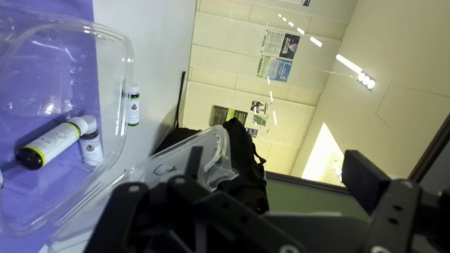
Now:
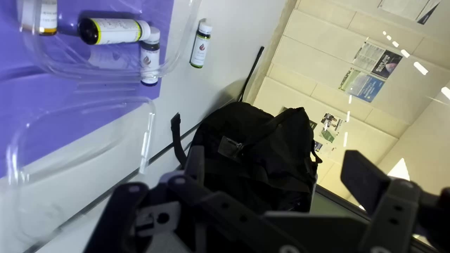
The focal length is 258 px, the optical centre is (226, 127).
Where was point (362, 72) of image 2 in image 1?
[272, 57]
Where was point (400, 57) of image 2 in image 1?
[298, 37]
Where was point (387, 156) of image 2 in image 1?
[312, 123]
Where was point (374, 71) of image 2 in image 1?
[281, 54]
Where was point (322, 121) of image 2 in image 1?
[251, 109]
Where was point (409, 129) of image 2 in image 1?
[322, 96]
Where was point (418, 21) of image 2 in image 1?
[303, 4]
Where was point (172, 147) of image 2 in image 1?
hidden
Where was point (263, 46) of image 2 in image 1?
[184, 71]
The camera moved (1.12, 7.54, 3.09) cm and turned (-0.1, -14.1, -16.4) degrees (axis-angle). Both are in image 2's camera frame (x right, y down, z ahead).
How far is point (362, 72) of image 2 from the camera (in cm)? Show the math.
In image 1: (272, 57)
Lens distortion: small
With the camera's turn undone = (272, 57) rotated by (0.1, 14.1, 16.4) degrees = (362, 77)
Shift in y = 77 - 72 = 5 px, too small to triangulate
Depth ≈ 419.7 cm
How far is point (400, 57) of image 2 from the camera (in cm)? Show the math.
In image 1: (298, 37)
Lens distortion: small
With the camera's turn undone = (298, 37) rotated by (0.1, 14.1, 16.4) degrees = (399, 62)
Shift in y = 62 - 57 = 5 px, too small to triangulate
Depth ≈ 398.0 cm
